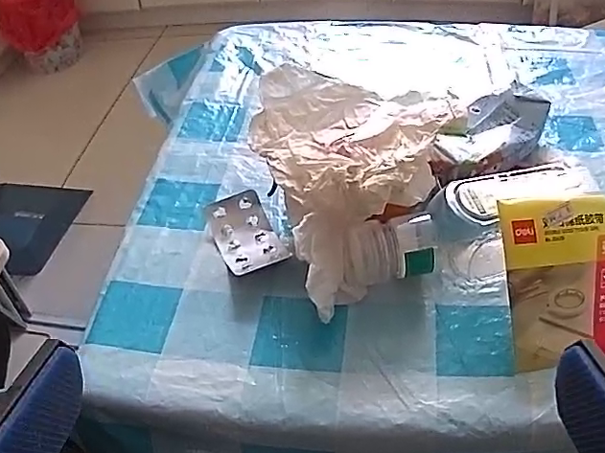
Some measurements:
Would lifting the small white bottle at (397, 250) straight up in the picture leave it on the right side of the image? yes
If each half of the frame held a separate inventory, which half's inventory, right or left, would contain the small white bottle at (397, 250)? right
If the red bin at (39, 18) were dragged vertically to the bottom of the photo, would the bottom-right quarter contain it? no
